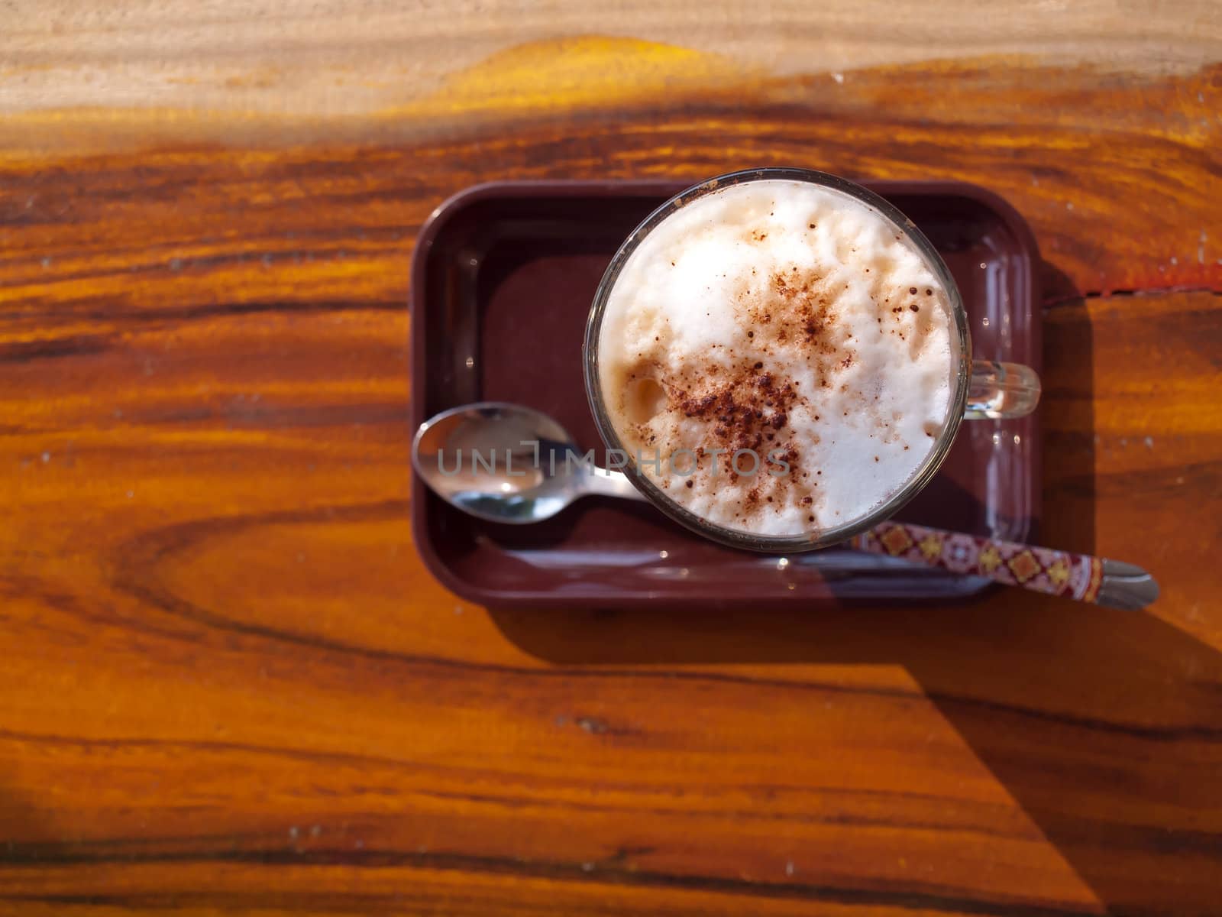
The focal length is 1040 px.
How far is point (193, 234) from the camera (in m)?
0.267
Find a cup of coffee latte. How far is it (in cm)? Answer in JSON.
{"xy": [786, 360], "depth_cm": 20.2}
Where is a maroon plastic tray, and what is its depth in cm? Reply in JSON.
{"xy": [535, 358], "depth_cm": 25.3}
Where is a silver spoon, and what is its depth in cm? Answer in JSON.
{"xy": [559, 474], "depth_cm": 25.0}
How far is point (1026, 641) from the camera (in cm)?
25.7
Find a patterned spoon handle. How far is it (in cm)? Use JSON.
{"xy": [1014, 564], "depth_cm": 23.1}
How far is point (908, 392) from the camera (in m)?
0.203
